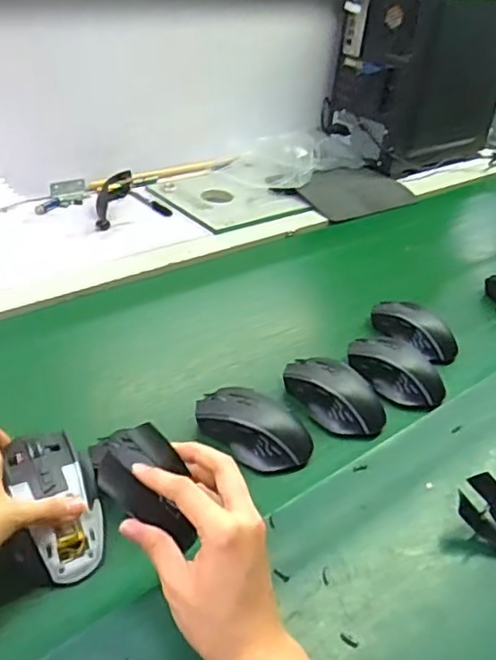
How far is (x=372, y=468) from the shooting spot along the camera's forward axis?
0.579m

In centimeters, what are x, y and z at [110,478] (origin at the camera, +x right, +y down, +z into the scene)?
(-9.1, 9.8, 41.7)

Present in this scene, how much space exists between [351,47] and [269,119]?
217 millimetres

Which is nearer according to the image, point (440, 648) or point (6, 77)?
point (440, 648)

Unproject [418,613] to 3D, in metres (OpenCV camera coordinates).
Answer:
(0.125, 0.209, 0.461)

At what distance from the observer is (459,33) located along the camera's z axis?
3.796ft

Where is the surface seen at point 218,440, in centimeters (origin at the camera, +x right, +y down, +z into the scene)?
(-2.7, 10.5, 59.3)

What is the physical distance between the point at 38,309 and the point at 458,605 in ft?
1.843

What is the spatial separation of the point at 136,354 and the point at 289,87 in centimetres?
63.1

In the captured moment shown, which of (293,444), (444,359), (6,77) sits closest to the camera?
(293,444)

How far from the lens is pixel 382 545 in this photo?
512mm

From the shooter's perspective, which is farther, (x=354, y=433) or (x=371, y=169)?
(x=371, y=169)

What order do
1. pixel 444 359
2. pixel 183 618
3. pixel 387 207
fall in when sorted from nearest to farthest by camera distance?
1. pixel 183 618
2. pixel 444 359
3. pixel 387 207

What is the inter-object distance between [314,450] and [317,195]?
2.043 feet

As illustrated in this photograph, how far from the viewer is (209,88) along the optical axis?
3.467 feet

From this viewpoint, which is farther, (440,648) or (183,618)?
(440,648)

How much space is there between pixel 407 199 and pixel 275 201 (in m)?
0.271

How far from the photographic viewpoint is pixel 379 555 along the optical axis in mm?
504

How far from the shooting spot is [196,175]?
1110 mm

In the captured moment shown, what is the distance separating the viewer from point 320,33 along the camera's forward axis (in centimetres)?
114.3

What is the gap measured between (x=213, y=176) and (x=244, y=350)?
1.576 ft

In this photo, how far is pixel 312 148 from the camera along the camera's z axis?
1149 mm

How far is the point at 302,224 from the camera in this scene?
39.96 inches
